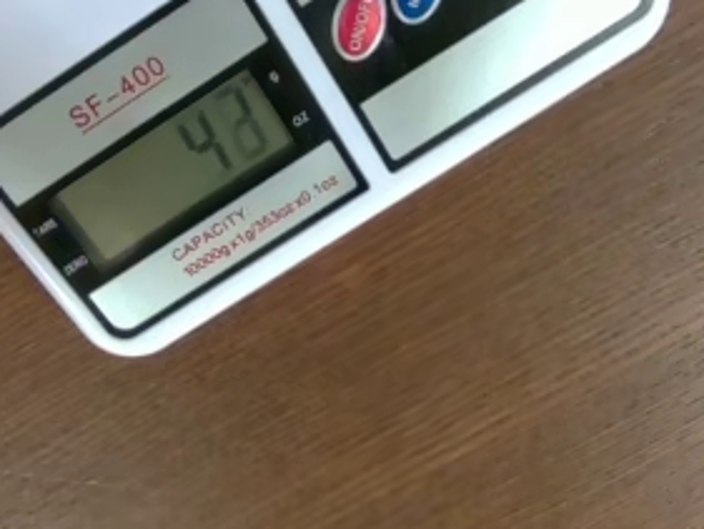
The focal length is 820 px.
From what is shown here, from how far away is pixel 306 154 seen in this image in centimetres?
17.9

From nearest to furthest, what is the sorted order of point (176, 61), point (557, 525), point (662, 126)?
point (176, 61) < point (662, 126) < point (557, 525)

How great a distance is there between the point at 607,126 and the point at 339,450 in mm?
107

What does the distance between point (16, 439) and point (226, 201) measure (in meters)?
0.088

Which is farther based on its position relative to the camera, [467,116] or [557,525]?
[557,525]

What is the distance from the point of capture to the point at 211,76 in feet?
0.560

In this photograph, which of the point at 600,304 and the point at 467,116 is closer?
the point at 467,116

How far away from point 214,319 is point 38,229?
0.049 m

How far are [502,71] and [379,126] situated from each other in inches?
1.15

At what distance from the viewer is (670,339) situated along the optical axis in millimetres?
215

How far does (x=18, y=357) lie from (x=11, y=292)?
17 mm

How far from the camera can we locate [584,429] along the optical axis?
0.219 m

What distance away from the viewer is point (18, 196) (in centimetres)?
17.3

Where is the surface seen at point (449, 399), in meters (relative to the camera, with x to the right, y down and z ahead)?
(0.025, 0.036, 0.214)

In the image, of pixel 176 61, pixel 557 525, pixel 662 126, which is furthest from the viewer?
pixel 557 525

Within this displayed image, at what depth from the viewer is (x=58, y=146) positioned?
0.561ft

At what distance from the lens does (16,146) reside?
0.170m

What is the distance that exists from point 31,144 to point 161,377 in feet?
0.224

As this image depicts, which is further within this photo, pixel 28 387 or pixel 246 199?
pixel 28 387

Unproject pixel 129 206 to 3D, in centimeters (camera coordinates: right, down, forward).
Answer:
(-4.9, -1.3, 17.7)

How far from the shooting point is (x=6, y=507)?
8.32 inches

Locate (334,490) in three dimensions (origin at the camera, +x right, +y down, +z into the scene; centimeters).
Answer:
(-0.5, 6.1, 21.8)

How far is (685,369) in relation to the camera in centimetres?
21.8
